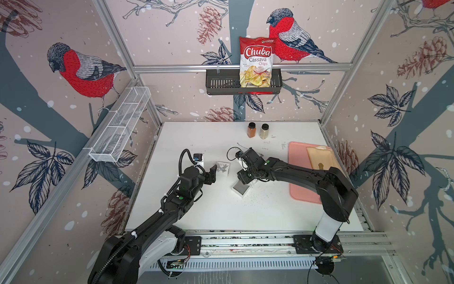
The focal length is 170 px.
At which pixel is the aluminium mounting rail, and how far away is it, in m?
(214, 245), 0.759 m
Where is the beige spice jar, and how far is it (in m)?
(264, 131), 1.074 m
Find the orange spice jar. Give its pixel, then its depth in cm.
(251, 130), 108.0 cm
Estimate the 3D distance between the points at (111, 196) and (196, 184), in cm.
46.3
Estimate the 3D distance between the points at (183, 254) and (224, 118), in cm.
83.6
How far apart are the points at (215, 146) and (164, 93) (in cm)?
47.0
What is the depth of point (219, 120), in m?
1.27
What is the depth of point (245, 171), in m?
0.80
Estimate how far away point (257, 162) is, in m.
0.70
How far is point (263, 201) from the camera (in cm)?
87.8
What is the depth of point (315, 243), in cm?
66.0
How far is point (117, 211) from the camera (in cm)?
83.2
